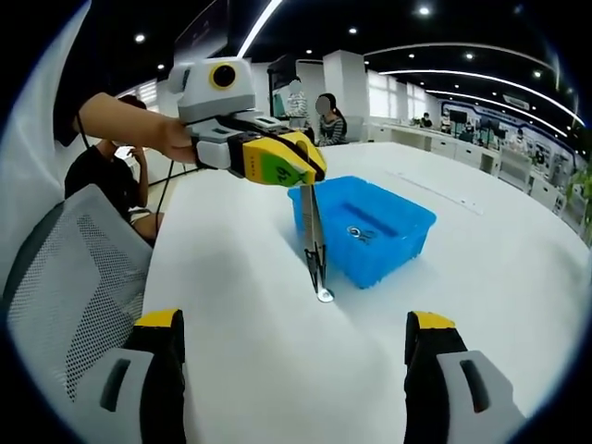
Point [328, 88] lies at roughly 145.6in from the camera.
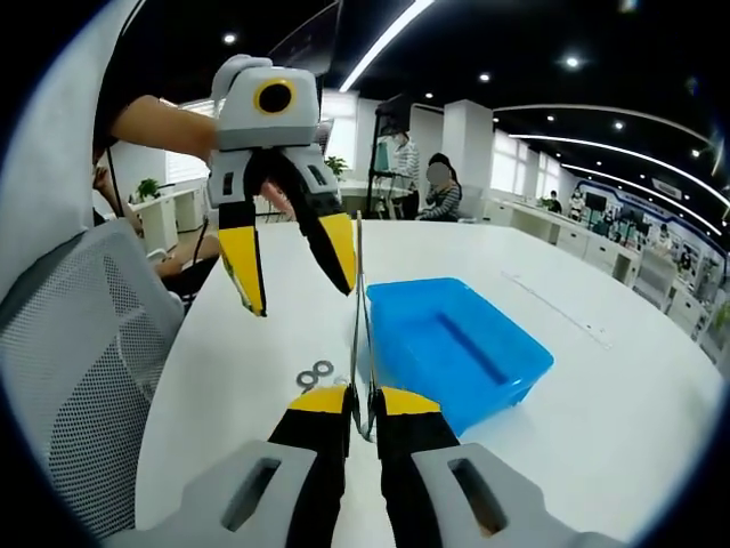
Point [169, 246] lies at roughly 94.8in from the camera.
